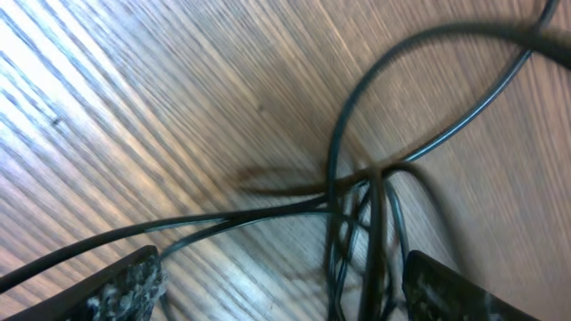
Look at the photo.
From the viewpoint of this photo, point (137, 50) is 0.092 metres away.
From the viewpoint of this photo, point (475, 117) is 0.118 metres away.
From the viewpoint of this photo, point (283, 51) is 0.098 metres away.
From the viewpoint of this photo, point (492, 218) is 0.142 metres away.
From the viewpoint of this photo, point (157, 234) is 0.119 metres away.
From the viewpoint of this photo, point (493, 238) is 0.148 metres away.
Point (270, 156) has a depth from the camera of 0.113 metres.
